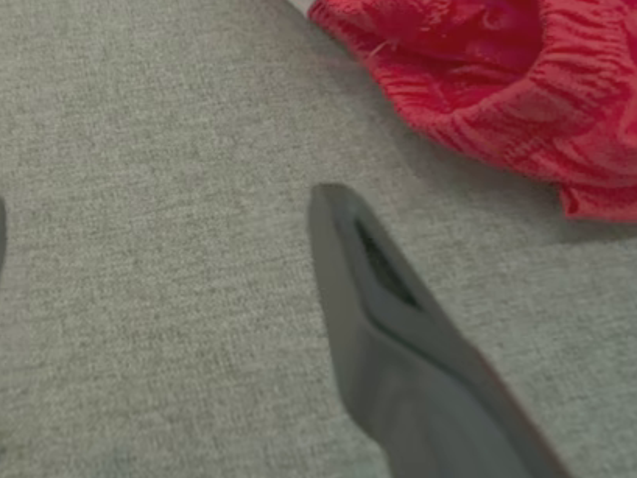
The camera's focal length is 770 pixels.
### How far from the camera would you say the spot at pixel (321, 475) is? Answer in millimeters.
155 mm

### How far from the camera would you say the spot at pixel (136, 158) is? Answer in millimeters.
192 mm

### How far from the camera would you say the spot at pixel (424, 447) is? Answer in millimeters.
80 mm

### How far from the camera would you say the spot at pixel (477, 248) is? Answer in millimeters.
190 mm

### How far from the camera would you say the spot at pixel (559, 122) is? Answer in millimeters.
174 mm

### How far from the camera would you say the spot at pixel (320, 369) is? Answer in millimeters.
167 mm

